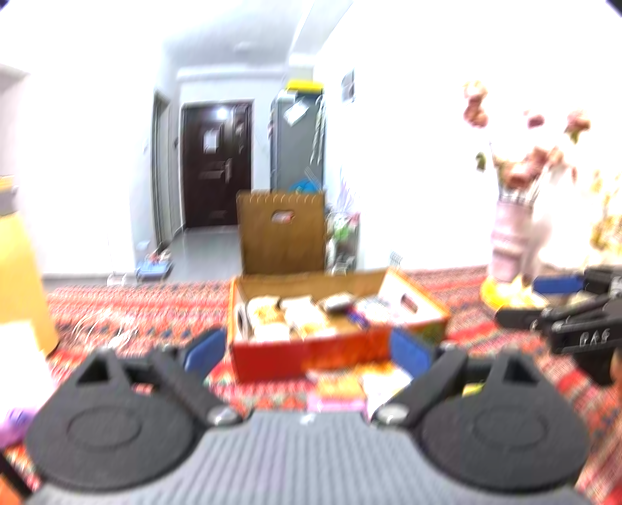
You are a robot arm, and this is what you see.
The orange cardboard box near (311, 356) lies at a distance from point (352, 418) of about 32cm.
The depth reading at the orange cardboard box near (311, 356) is 37cm.
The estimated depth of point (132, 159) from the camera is 235cm.
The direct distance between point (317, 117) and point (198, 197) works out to 256cm.
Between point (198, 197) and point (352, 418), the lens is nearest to point (352, 418).
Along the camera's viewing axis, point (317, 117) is 287cm out.
